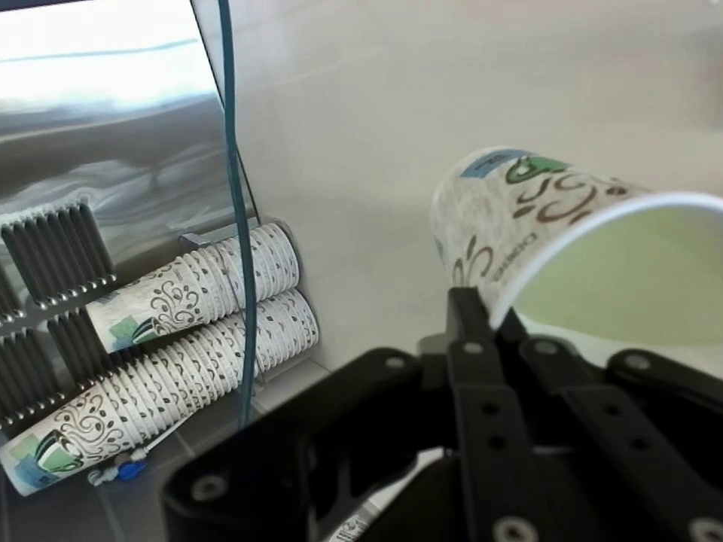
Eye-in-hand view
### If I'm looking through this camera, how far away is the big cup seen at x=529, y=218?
About 15.3 cm.

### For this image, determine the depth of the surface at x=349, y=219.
Maybe 56.5 cm.

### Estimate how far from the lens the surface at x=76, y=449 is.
The camera is 60.4 cm from the surface at x=76, y=449.

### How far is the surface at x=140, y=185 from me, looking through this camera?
Its depth is about 66.8 cm.

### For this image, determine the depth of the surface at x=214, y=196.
71.9 cm.

